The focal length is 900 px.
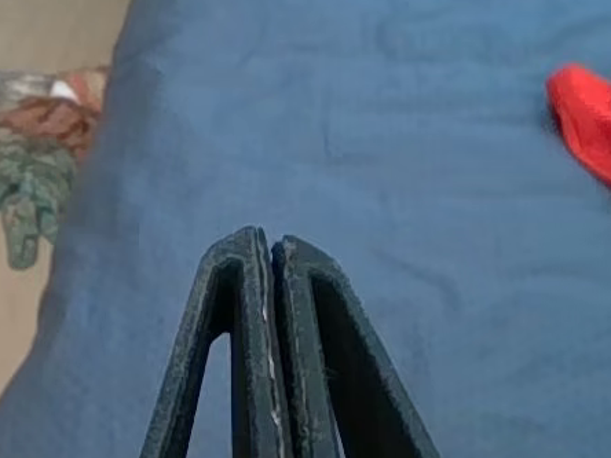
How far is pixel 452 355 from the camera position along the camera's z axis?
431 mm

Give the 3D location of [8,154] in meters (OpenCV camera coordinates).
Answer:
(-0.443, -0.111, 1.300)

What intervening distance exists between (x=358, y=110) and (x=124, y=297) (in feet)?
0.66

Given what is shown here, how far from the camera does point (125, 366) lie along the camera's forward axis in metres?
0.41

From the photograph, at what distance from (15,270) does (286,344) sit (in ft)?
3.83

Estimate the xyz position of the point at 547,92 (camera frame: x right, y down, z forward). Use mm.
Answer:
(141, -80, 568)

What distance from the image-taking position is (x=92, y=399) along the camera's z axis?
1.297 ft

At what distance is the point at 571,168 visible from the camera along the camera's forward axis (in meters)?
0.54

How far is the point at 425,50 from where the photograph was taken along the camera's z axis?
0.61 m

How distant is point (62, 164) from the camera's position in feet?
4.33

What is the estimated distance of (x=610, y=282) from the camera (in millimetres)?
475

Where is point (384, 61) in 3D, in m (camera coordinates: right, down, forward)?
(0.047, -0.107, 0.598)

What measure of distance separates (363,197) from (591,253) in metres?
0.12

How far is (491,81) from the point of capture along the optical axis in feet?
1.95

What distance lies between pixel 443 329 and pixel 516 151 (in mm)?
151

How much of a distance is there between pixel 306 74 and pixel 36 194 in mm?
810

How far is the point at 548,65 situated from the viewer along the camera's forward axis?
2.016 feet

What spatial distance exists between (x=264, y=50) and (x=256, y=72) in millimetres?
26
